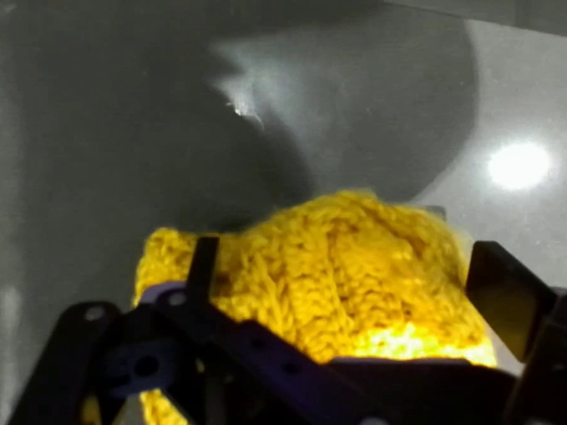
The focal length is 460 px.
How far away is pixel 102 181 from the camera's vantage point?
0.21 meters

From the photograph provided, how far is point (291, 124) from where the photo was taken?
0.719ft

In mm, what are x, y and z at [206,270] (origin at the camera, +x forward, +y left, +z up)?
(131, 22, -16)

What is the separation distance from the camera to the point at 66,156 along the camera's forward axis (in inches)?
8.13

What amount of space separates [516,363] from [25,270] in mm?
227

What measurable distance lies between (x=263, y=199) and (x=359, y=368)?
128 mm

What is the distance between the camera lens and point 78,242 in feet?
0.67

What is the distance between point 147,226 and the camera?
0.21 metres

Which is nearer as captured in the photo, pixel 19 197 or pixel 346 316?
pixel 346 316

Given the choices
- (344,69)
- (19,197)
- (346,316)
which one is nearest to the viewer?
(346,316)

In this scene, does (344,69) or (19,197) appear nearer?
(19,197)

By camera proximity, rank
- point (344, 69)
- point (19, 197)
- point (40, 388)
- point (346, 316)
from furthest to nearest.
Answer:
point (344, 69), point (19, 197), point (346, 316), point (40, 388)

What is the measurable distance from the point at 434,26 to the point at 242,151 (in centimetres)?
11.3

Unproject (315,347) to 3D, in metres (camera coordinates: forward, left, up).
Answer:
(0.150, -0.010, -0.043)

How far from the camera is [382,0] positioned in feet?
0.75

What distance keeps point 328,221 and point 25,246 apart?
13.6cm

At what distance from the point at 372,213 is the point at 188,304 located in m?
0.09

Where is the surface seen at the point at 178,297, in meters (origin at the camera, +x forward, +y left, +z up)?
(0.114, 0.026, -0.021)

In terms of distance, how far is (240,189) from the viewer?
0.21m

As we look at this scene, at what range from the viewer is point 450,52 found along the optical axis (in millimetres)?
230

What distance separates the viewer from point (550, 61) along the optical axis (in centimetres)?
23.6

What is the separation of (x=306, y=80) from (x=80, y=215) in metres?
0.12

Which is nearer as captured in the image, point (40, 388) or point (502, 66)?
point (40, 388)
